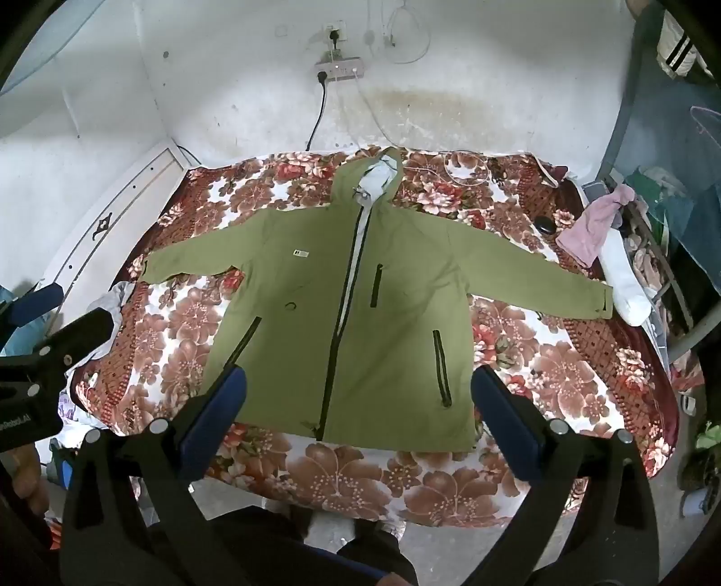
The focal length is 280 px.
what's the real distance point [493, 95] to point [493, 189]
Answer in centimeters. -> approx. 38.9 centimeters
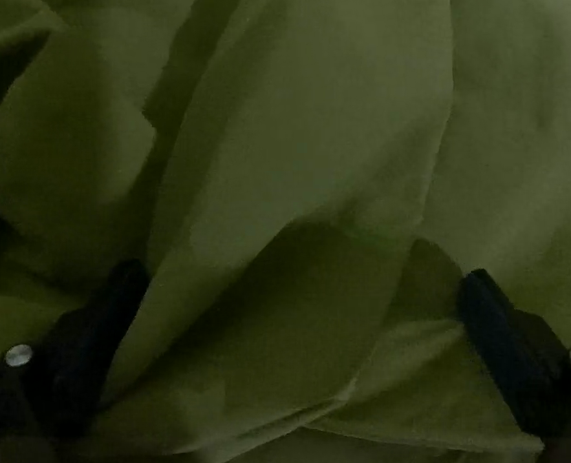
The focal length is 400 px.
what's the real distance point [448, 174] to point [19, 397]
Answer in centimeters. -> approx. 13.1 centimeters
